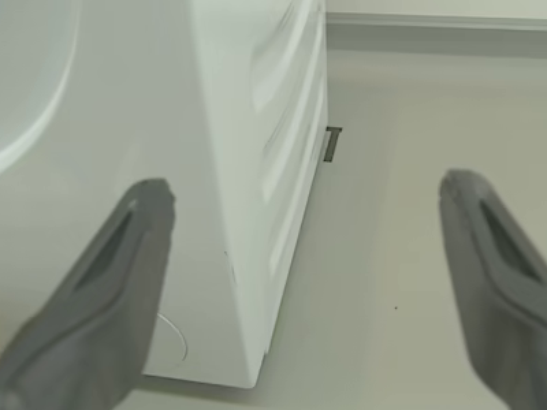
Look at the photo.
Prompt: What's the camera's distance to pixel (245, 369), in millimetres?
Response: 593 millimetres, roughly.

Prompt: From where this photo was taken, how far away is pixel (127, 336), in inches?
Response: Its depth is about 3.6 inches.

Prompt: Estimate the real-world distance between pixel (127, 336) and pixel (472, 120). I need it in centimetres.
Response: The distance is about 89.3 centimetres.

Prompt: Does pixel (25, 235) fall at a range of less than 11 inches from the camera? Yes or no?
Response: no

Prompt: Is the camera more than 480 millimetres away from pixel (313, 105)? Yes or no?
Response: yes

